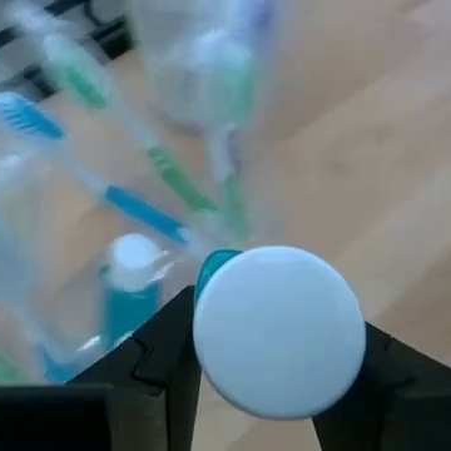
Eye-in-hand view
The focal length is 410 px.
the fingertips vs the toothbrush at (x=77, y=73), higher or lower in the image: lower
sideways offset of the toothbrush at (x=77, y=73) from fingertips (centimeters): left: 5.7
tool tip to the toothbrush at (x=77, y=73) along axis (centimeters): 5.7
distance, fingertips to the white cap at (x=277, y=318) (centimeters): 4.3
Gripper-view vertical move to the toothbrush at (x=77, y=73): up
